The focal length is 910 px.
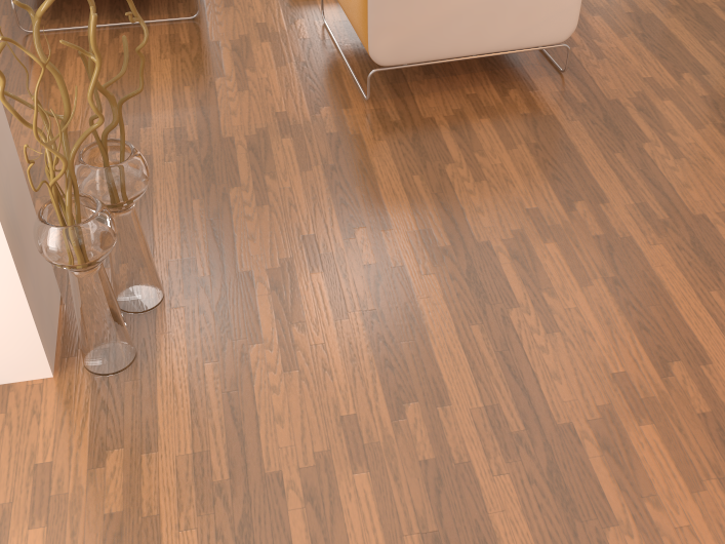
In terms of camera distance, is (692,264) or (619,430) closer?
(619,430)

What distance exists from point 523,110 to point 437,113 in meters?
0.36

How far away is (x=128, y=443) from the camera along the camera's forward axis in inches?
96.6

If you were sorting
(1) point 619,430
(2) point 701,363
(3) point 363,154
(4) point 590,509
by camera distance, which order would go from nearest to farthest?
(4) point 590,509, (1) point 619,430, (2) point 701,363, (3) point 363,154

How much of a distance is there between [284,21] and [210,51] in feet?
1.42

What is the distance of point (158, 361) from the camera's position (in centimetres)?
267

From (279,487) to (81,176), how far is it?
0.98m

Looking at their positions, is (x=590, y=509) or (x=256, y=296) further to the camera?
(x=256, y=296)

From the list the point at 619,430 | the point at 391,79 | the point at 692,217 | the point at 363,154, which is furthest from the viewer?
the point at 391,79

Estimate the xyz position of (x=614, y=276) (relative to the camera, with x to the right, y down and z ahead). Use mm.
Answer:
(824, 15, 2933)

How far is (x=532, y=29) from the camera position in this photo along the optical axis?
369cm

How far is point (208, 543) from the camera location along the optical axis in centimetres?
223

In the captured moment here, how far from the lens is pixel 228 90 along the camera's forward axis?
150 inches

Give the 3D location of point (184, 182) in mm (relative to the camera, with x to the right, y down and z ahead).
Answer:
(-646, -326, 3336)

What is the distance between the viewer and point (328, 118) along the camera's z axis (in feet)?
12.0

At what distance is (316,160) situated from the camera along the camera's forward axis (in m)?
3.44

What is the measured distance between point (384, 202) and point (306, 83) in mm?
890

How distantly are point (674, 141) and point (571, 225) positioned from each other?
73 centimetres

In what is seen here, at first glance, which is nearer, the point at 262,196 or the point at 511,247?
the point at 511,247

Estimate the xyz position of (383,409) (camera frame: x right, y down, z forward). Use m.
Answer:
(0.06, 0.38, 2.53)

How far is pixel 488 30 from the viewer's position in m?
3.64

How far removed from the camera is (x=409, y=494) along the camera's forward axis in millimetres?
2320

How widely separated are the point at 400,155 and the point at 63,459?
1673 millimetres
